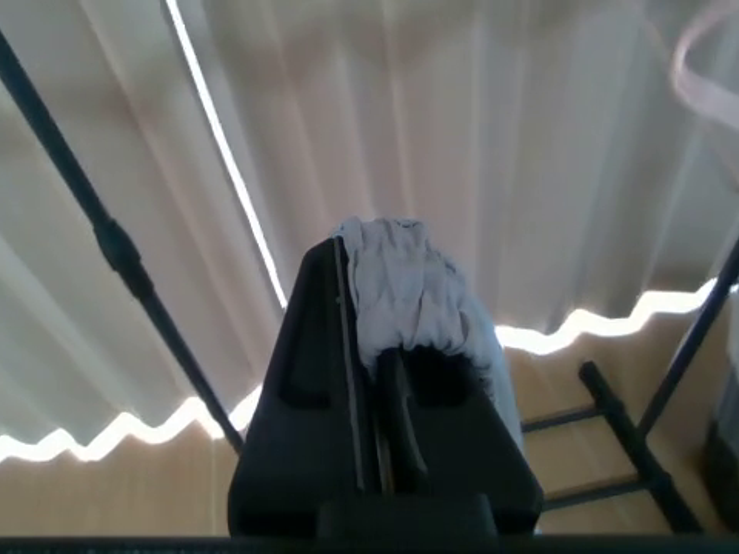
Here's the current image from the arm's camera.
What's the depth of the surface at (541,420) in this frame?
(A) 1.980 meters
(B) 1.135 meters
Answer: (B) 1.135 meters
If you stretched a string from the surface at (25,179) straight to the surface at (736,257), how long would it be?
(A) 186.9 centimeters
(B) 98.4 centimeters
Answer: (B) 98.4 centimeters
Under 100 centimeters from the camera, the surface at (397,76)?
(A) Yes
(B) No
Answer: (A) Yes
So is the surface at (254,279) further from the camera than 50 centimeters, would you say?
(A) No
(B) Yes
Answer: (B) Yes
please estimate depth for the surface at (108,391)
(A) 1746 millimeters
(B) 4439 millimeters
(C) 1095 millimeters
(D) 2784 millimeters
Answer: (C) 1095 millimeters
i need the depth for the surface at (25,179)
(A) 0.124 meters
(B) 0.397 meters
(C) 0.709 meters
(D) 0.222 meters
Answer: (C) 0.709 meters
